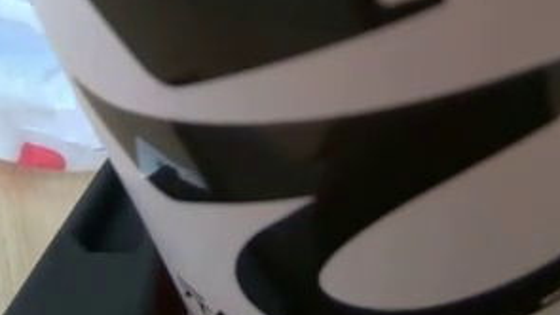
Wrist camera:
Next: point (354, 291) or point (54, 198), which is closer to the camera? Point (354, 291).
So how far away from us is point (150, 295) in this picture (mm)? 81 mm.
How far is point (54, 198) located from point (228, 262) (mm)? 192 mm.
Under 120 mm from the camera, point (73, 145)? No.
